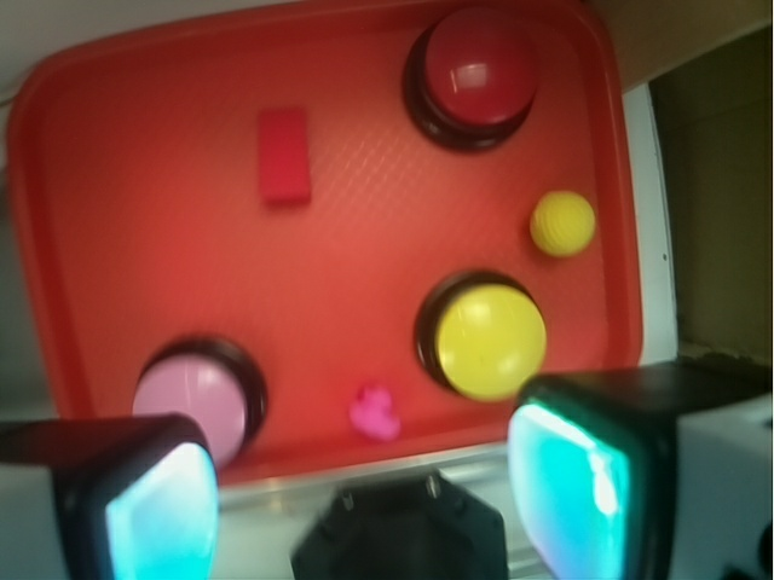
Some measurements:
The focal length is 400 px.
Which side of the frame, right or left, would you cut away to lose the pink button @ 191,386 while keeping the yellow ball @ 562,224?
left

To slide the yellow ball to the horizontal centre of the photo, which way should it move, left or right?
left

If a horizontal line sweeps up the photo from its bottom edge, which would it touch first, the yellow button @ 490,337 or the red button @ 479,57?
the yellow button

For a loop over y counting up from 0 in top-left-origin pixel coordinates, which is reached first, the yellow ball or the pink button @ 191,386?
the yellow ball

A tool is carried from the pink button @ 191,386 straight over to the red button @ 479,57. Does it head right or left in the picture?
right

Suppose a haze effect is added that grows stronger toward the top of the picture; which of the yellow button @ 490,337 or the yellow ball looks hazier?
the yellow ball

